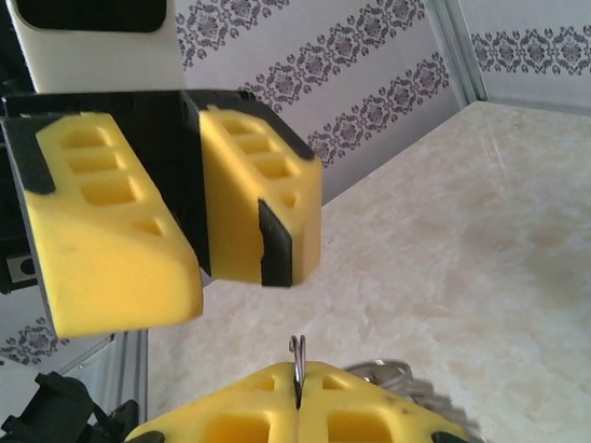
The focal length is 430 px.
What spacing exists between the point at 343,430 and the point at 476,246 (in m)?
0.46

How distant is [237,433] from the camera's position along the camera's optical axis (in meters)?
0.07

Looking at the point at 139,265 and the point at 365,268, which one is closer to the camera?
the point at 139,265

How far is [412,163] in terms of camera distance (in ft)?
2.30

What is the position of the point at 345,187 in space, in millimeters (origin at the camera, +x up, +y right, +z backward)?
(64, 92, -785)

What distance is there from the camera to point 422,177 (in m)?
0.66

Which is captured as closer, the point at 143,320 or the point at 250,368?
the point at 143,320

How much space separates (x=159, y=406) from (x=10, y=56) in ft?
1.58

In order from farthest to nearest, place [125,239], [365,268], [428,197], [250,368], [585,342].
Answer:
[428,197]
[365,268]
[250,368]
[585,342]
[125,239]

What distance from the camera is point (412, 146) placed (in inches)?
29.50

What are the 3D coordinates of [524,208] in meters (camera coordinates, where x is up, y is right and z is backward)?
(0.015, 0.266, -0.489)

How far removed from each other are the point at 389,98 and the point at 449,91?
126 millimetres

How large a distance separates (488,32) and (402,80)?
0.503 feet

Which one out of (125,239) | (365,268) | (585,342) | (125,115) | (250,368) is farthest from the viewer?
(365,268)

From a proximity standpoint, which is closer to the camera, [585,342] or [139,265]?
[139,265]

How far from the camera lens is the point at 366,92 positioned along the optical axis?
2.474 feet

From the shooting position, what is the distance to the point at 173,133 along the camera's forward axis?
14.8 centimetres

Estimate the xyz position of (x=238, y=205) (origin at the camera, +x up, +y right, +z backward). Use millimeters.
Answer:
(4, -16, -117)

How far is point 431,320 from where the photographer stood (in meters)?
0.43

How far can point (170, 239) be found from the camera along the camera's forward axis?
0.09 metres

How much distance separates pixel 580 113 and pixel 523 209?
231 millimetres

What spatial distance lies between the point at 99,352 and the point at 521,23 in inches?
33.83

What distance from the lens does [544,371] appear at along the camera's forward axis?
1.102 feet
